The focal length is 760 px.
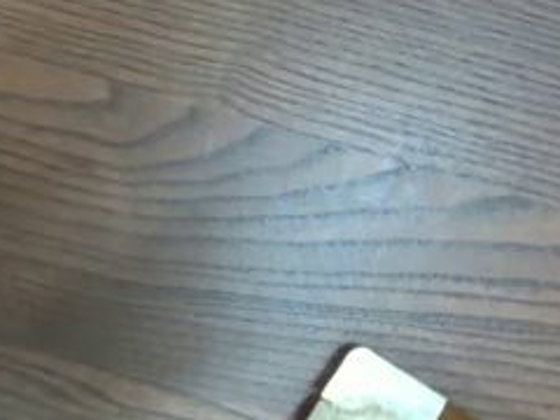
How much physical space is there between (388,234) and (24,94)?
0.17 meters

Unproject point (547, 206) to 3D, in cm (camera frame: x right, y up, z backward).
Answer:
(11.1, 0.0, -35.2)

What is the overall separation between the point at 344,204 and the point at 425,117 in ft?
0.16

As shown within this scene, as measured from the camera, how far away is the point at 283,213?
13.16 inches

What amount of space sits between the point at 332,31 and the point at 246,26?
36mm

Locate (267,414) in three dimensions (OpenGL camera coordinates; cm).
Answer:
(-0.6, -9.0, -33.5)

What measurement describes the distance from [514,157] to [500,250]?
0.131 ft

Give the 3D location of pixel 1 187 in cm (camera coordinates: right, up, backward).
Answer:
(-12.0, 1.0, -31.5)

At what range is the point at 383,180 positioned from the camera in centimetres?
34.1

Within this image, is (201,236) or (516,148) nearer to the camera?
(201,236)

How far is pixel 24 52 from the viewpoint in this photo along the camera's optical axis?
31.6 centimetres

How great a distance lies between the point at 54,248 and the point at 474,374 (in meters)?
0.19

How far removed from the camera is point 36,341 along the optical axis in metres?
0.32

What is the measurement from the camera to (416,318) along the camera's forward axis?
34.4 centimetres

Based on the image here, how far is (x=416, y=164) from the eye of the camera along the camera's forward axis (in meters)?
0.34

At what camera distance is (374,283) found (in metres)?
0.34

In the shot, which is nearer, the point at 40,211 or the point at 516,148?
the point at 40,211

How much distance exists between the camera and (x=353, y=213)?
1.113 feet

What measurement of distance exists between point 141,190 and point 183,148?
1.00 inches

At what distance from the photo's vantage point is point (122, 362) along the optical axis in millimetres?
324
